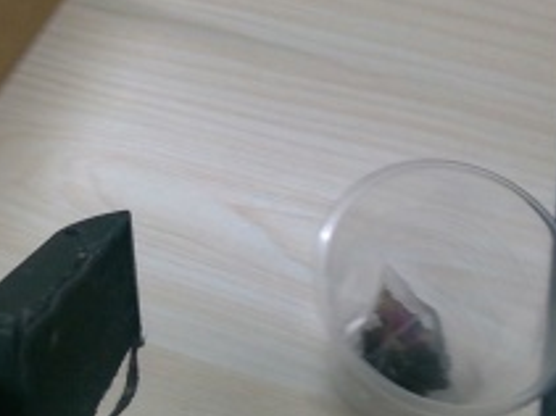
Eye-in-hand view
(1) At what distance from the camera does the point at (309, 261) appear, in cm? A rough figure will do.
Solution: Approximately 25 cm
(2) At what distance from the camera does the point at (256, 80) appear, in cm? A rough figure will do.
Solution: Approximately 30 cm
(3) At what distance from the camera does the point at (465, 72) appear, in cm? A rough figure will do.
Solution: Approximately 30 cm
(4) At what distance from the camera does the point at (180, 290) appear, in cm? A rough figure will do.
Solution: Approximately 24 cm
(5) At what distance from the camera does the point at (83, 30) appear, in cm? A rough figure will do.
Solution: Approximately 32 cm
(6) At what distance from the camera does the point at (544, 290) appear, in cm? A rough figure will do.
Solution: Approximately 17 cm
